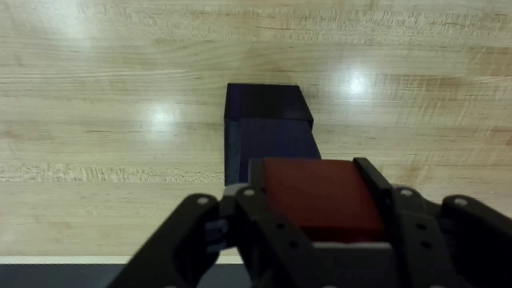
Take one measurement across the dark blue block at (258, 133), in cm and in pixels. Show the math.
True span ≈ 6.3 cm
Edges: (224, 134), (312, 133)
Span in the image = sqrt((312 - 224)^2 + (134 - 133)^2) = 88 px
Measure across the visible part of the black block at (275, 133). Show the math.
True span ≈ 6.3 cm
Edges: (224, 134), (312, 133)
Span in the image = sqrt((312 - 224)^2 + (134 - 133)^2) = 88 px
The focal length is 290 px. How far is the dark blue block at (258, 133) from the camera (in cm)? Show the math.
Depth = focal length * true span / span in the image = 290 * 6.3 / 88 = 20.8 cm
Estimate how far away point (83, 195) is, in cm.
34.0
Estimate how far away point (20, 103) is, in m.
0.275
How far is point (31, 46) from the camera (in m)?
0.246
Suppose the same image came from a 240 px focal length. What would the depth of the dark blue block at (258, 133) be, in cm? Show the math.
Depth = focal length * true span / span in the image = 240 * 6.3 / 88 = 17.2 cm
